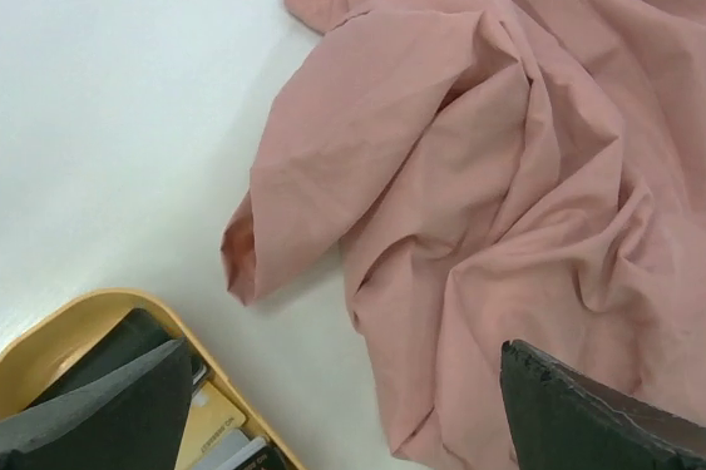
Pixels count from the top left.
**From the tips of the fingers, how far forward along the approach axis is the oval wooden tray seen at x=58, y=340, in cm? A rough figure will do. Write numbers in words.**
Eight centimetres

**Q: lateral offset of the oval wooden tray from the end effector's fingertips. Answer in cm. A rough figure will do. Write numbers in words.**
Left fifteen centimetres

